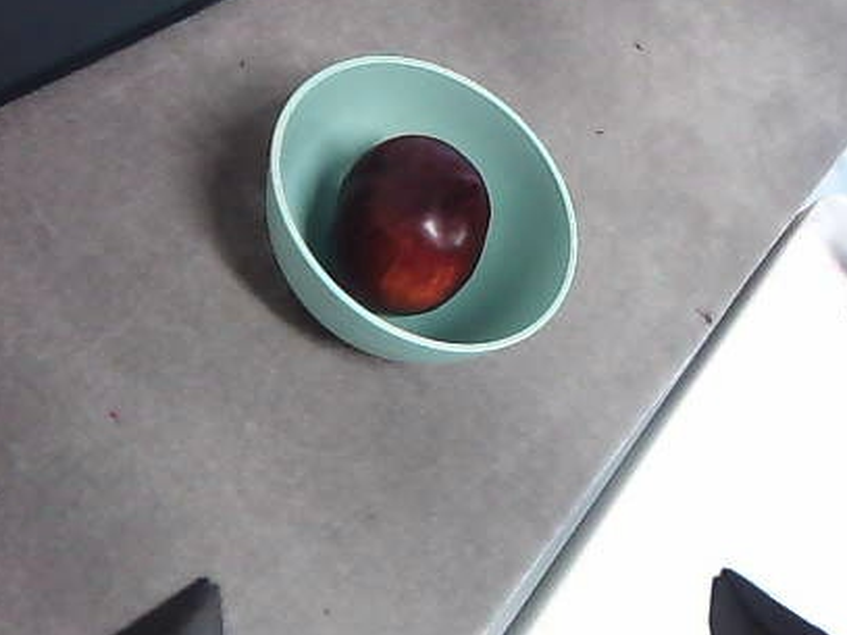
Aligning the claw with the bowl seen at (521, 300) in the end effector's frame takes 0.8 inches to the right and 1.2 inches down.
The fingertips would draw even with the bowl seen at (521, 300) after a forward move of 9.9 inches.
